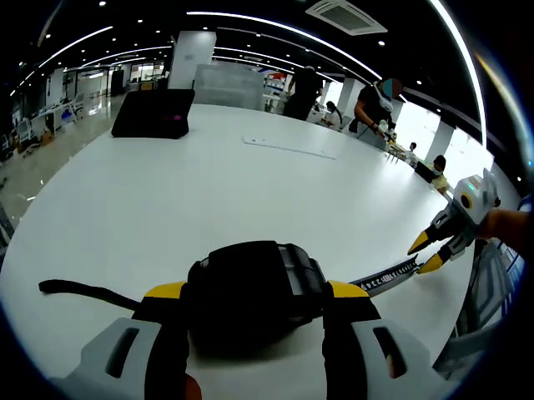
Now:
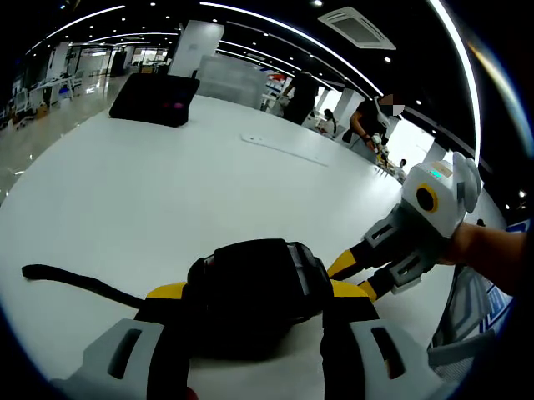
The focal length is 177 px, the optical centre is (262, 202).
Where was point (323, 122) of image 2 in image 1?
[328, 114]
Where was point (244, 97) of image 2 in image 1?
[245, 100]
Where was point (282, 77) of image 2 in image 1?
[282, 75]
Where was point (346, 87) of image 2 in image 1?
[347, 77]
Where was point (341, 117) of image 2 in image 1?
[346, 107]
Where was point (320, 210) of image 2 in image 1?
[330, 205]
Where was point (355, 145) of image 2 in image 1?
[362, 134]
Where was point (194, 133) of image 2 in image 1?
[197, 142]
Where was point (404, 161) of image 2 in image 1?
[414, 144]
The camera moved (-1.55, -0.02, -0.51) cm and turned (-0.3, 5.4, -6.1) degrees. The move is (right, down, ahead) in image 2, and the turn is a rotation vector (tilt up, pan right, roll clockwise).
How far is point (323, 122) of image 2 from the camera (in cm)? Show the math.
In image 1: (328, 114)
Lens distortion: too large to triangulate
Estimated depth ~ 291.3 cm
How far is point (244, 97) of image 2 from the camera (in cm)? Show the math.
In image 1: (245, 100)
Lens distortion: too large to triangulate
Estimated depth ~ 97.8 cm
